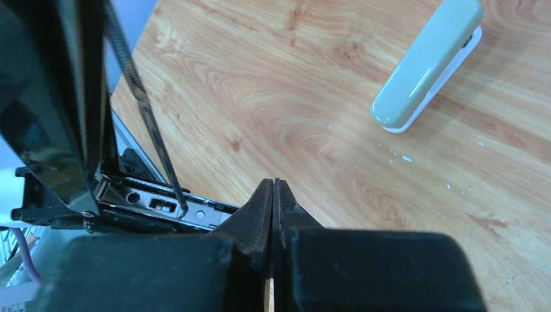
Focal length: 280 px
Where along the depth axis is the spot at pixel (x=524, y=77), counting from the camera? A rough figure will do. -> roughly 206 millimeters
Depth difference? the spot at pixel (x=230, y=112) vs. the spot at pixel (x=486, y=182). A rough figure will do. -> roughly 158 millimeters
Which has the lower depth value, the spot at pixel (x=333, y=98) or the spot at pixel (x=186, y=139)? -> the spot at pixel (x=333, y=98)
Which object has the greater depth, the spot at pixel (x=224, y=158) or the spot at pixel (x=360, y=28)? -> the spot at pixel (x=224, y=158)
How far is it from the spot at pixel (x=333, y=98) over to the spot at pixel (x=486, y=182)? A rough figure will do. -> roughly 150 millimeters
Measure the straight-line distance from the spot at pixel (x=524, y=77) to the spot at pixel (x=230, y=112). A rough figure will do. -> roughly 291 millimeters
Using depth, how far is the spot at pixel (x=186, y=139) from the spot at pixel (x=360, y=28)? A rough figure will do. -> roughly 270 millimeters
